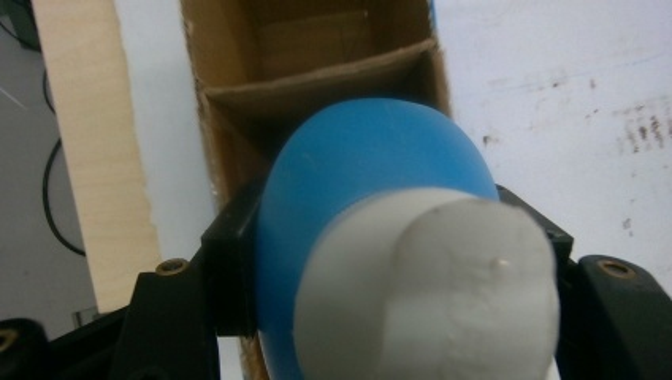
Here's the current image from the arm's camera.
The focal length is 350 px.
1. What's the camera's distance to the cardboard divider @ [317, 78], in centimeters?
13.8
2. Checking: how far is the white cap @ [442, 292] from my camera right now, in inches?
2.0
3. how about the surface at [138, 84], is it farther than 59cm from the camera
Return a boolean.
False
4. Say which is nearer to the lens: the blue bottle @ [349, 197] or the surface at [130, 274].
blue bottle @ [349, 197]
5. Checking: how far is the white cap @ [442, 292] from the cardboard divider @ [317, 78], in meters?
0.109
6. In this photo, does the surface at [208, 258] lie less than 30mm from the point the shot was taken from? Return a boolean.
False
